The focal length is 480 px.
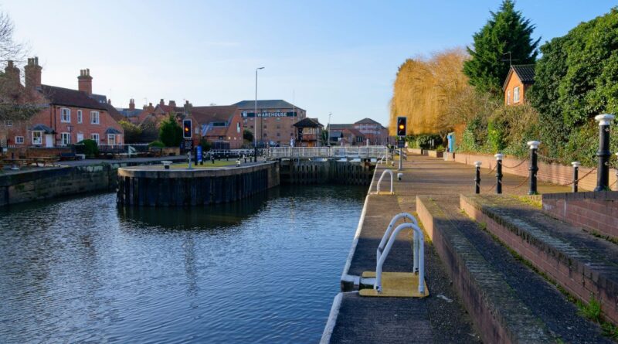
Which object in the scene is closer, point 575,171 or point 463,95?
point 575,171

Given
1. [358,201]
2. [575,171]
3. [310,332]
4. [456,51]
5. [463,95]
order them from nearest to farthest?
[310,332], [575,171], [358,201], [463,95], [456,51]

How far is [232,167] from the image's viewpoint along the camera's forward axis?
104 feet

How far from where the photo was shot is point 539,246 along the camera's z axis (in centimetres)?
620

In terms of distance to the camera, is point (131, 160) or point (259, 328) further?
point (131, 160)

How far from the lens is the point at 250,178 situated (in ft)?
111

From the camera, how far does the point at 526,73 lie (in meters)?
36.6

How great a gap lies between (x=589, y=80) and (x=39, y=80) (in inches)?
2163

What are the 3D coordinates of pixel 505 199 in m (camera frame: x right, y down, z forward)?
(4.37, 0.60, 10.65)

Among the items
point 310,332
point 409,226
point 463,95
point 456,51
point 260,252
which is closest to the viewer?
point 409,226

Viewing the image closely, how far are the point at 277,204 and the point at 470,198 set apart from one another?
20.0 meters

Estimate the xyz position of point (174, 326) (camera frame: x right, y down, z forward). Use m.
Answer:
(-2.65, 3.06, 9.48)

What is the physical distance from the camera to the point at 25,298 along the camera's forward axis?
11211 millimetres

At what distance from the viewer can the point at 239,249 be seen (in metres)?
16.3

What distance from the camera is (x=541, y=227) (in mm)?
7145

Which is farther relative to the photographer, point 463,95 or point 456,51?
point 456,51

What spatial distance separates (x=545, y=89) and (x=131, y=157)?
43098 mm

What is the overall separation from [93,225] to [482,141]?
89.7 feet

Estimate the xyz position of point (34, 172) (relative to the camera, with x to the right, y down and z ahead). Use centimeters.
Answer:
(-1682, 0, 2933)

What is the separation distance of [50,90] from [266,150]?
2304cm

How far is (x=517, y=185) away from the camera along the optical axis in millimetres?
18719

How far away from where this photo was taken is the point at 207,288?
1186 cm

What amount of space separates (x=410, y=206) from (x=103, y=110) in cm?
5534
